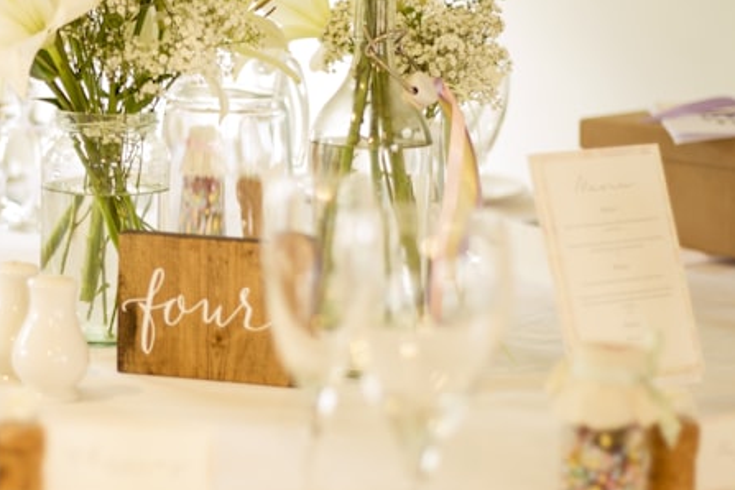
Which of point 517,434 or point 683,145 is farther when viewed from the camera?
point 683,145

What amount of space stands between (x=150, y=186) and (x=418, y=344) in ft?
2.45

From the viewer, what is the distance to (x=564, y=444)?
1359 mm

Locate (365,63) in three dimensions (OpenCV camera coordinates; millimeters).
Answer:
(-2, -183, 1726)

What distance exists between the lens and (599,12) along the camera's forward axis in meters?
3.99

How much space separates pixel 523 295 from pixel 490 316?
1114mm

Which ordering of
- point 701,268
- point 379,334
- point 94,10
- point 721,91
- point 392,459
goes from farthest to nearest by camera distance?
1. point 721,91
2. point 701,268
3. point 94,10
4. point 392,459
5. point 379,334

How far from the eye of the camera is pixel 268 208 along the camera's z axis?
115 cm

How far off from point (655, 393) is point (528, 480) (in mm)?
146

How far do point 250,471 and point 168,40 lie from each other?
1.64 ft

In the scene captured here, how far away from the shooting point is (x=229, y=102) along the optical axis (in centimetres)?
178

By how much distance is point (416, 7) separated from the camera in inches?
71.1

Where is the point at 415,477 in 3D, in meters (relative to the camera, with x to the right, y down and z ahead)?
(0.03, 0.15, 1.12)

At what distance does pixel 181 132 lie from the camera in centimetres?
176

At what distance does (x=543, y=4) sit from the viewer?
4.08m

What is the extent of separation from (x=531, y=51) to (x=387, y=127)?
2443 millimetres

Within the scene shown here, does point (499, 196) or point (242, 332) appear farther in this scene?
point (499, 196)

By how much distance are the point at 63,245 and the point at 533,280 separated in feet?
2.41

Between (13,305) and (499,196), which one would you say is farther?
(499,196)

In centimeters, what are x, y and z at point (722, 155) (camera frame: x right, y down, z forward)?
(49, -13, 244)

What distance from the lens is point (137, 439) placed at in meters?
1.28

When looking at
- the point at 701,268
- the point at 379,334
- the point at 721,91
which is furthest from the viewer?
the point at 721,91

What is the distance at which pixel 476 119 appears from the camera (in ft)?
7.06
